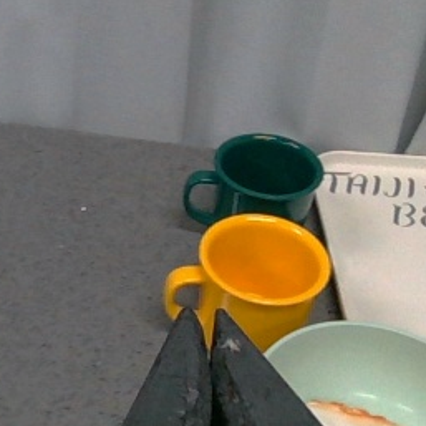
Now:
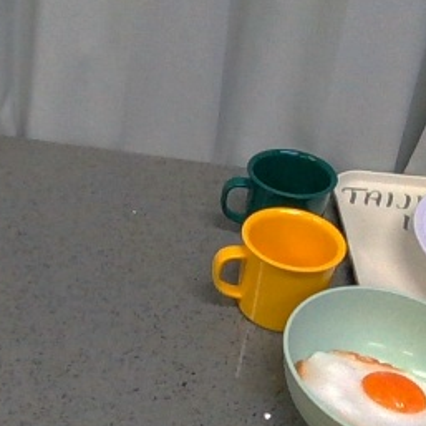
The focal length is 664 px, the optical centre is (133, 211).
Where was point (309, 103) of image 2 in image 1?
[292, 74]
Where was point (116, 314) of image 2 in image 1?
[48, 348]
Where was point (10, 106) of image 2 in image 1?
out of view
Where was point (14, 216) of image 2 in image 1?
out of view
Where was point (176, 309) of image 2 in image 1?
[123, 339]
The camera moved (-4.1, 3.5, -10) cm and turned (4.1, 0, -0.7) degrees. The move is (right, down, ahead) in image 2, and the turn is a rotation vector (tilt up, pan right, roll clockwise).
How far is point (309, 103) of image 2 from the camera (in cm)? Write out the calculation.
Same point in image 1: (292, 74)
Lens distortion: small
Without the rotation = (292, 74) rotated by (-4.1, 0, 0.7) degrees = (291, 125)
Shift in y = 125 − 103 = 22 px
Pixels from centre = 125 − 211 = -86 px
Depth = (focal length × move down − pixels from centre × move ahead) ÷ shift = (664 × 3.5 − (-86) × (-10)) ÷ 22 = (2324 − 860) ÷ 22 = 1464 ÷ 22 = 66.5 cm
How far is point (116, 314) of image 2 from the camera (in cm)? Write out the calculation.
Same point in image 1: (48, 348)
Lens distortion: small
Without the rotation = (48, 348) rotated by (-4.1, 0, 0.7) degrees = (45, 397)
Shift in y = 397 − 314 = 83 px
Pixels from centre = 397 − 211 = 186 px
Depth = (focal length × move down − pixels from centre × move ahead) ÷ shift = (664 × 3.5 − 186 × (-10)) ÷ 83 = (2324 − (-1860)) ÷ 83 = 4184 ÷ 83 = 50.4 cm
